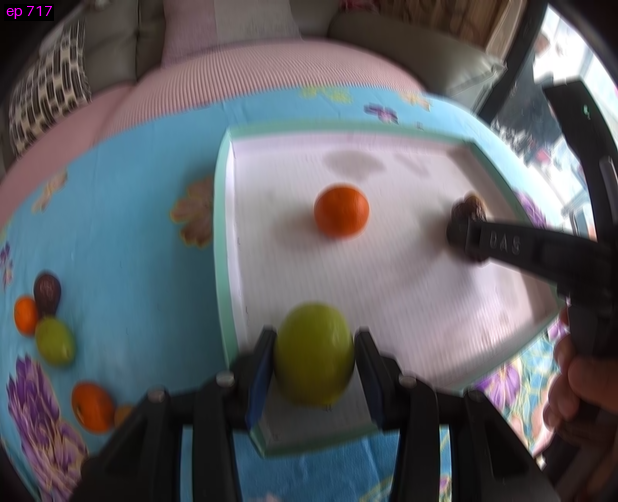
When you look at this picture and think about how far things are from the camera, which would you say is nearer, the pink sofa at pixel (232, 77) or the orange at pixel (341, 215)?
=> The nearer one is the orange.
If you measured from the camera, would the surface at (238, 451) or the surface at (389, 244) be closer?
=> Going with the surface at (238, 451).
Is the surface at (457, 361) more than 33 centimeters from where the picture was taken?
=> nope
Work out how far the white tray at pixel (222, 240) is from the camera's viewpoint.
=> I'd estimate 12.7 centimeters.
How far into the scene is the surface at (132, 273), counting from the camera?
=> About 13.7 centimeters from the camera.
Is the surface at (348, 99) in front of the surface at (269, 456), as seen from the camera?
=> nope
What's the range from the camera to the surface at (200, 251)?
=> Close to 15.1 centimeters.
